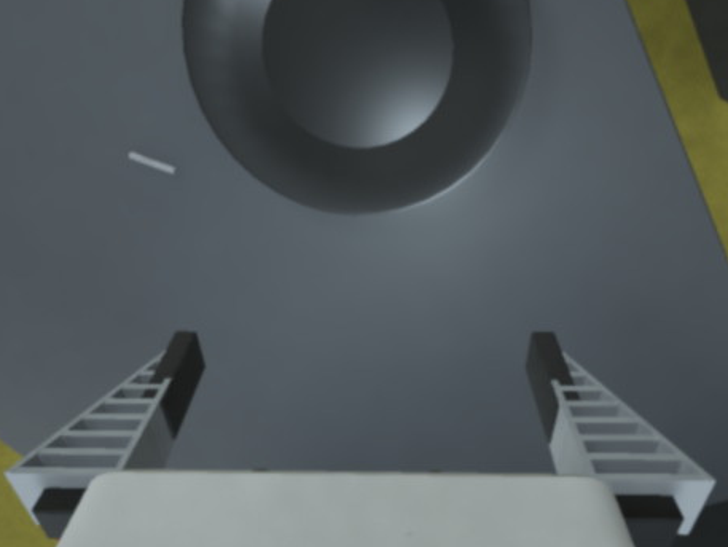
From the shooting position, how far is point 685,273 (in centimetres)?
45.1

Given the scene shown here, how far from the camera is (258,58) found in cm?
38.2

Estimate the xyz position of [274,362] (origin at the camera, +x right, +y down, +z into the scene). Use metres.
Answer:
(-0.093, 0.093, 0.556)

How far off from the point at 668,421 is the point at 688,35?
1039 mm

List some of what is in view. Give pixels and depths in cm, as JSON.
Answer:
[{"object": "plate", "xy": [357, 32], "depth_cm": 36.6}]

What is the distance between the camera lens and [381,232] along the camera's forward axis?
0.458 m

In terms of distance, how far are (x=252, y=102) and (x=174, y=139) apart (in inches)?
3.18

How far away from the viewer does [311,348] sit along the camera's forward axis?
1.773 feet

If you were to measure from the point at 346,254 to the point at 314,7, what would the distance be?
20.6cm

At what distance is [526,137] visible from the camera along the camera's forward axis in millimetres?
400

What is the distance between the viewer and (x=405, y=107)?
0.392m

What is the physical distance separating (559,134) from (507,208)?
0.235 ft

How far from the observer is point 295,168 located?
1.370ft

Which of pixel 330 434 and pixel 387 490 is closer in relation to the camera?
pixel 387 490

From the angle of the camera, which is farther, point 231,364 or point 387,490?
point 231,364

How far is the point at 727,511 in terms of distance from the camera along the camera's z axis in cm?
59.8

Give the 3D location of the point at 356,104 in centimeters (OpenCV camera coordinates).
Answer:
(-0.6, -12.9, 39.5)
